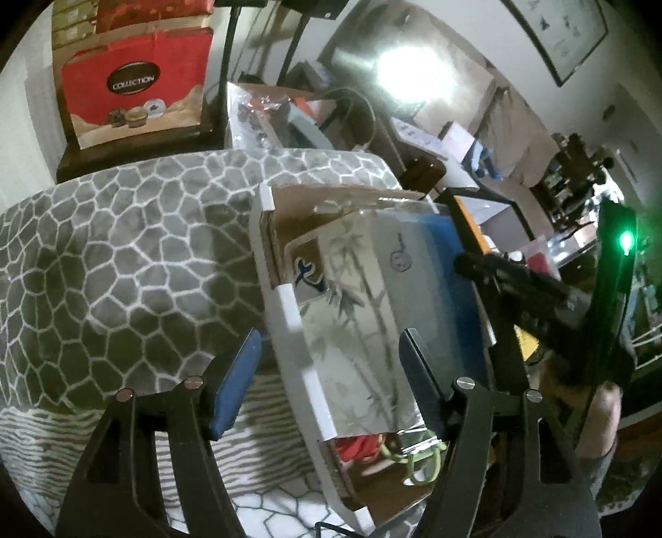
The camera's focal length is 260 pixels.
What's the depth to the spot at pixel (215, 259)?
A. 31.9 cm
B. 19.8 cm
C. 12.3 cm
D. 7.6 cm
B
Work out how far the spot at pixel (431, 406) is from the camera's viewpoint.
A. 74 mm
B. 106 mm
A
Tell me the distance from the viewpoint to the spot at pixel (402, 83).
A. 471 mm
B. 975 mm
A
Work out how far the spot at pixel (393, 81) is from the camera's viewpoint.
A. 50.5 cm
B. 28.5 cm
A
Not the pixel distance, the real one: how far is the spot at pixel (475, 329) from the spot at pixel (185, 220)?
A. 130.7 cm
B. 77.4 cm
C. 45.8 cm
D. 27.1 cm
D
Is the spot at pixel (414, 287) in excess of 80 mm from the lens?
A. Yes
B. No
A
